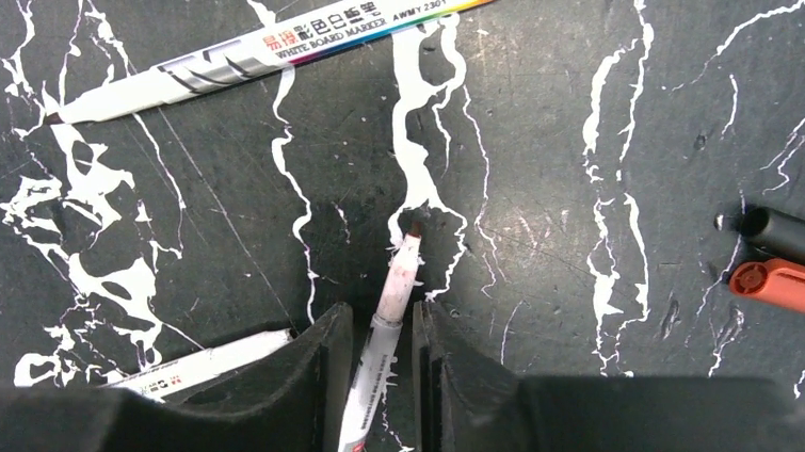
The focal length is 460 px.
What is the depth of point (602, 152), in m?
0.134
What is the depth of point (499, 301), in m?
0.150
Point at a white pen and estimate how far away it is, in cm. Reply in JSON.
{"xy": [373, 370], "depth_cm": 15.9}
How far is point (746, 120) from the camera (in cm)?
13.0
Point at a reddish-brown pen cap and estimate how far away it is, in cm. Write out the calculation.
Position in the image: (774, 280)
Edge pixels: (792, 309), (804, 267)
Span in the image = √((804 - 792)² + (309 - 267)²) = 44 px
Real span ≈ 1.4 cm
Depth = focal length × real span / span in the image = 460 × 1.4 / 44 = 14.6 cm
